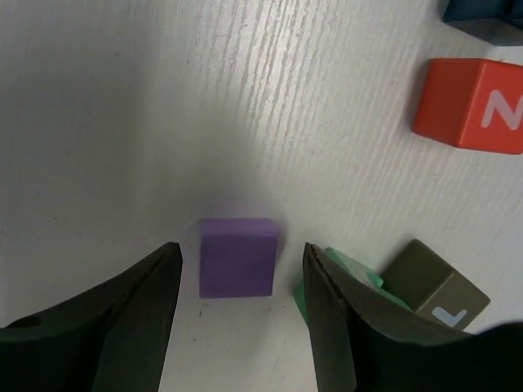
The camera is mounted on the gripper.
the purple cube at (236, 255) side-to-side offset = Left by 0.2 cm.
